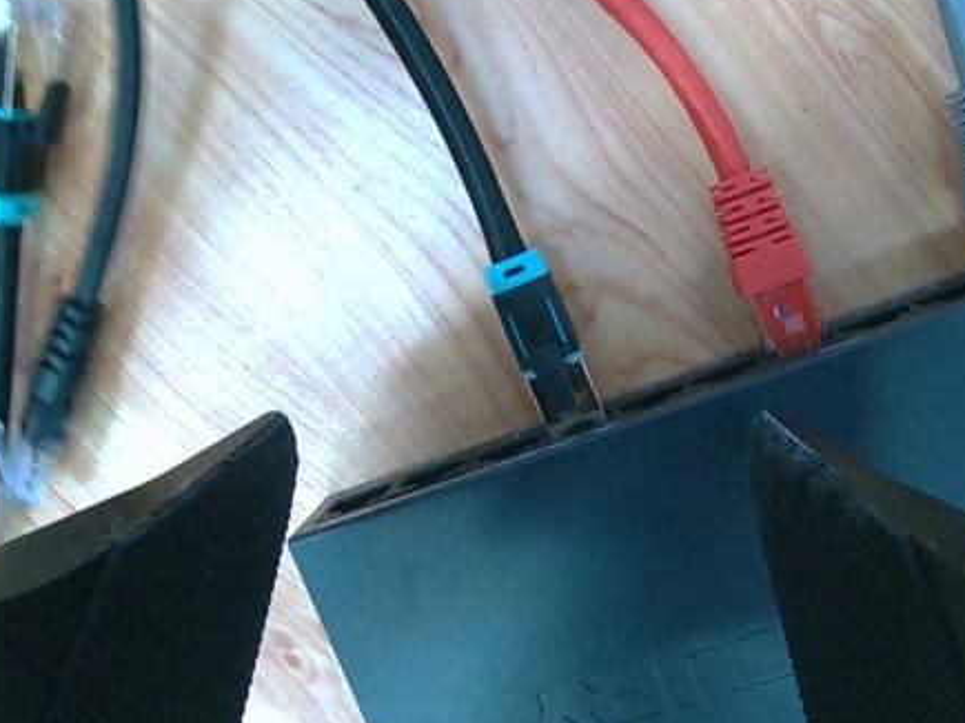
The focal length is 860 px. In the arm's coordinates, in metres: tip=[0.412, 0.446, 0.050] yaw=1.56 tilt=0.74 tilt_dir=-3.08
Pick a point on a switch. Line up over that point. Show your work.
Switch: pixel (693, 533)
Going straight down, the gripper lands at: (526, 417)
Error right in the image ≈ 0.031 m
Error up in the image ≈ -0.020 m
Image right, in the arm's axes = (cos(yaw), sin(yaw)) = (cos(1.56), sin(1.56)) = (0.011, 1.000)
Image up, in the arm's axes = (-sin(yaw), cos(yaw)) = (-1.000, 0.011)
Move = error right · image right + error up · image up = 0.031 · (0.011, 1.000) + (-0.020) · (-1.000, 0.011) = (0.020, 0.031) m
New position = tip + move = (0.412, 0.446) + (0.020, 0.031) = (0.432, 0.477) m
Distance to move = √(0.020² + 0.031²) = 0.037 m
Lined up already (within 0.02 m)? 0.037 ≥ 0.02, so no
